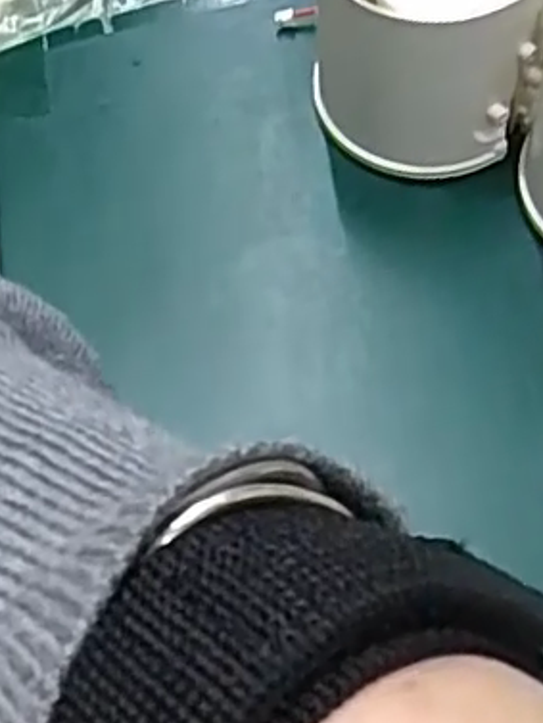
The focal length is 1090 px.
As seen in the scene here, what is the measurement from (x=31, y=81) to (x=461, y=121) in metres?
0.113

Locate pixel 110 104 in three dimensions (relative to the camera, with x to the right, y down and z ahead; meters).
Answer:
(-0.041, -0.065, 0.275)

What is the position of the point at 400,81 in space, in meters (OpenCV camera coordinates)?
(0.027, -0.059, 0.228)

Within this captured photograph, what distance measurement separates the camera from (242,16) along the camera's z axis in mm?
284

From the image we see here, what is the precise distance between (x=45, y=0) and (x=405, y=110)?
0.347 ft

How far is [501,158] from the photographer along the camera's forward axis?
256 millimetres

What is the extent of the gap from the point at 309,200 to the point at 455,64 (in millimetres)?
51

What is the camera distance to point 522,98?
248 millimetres

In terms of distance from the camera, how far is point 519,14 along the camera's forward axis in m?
0.217

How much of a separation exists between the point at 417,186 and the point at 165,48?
0.075m

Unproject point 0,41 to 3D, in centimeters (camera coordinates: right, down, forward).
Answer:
(-7.1, -8.5, 28.6)

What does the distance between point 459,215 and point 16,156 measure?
0.112m

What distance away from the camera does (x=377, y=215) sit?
26.6cm

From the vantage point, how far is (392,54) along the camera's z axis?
222mm

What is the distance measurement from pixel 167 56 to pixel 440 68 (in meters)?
0.082

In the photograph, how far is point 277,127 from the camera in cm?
26.7

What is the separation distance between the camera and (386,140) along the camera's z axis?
24.5 cm

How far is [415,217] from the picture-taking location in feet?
0.861
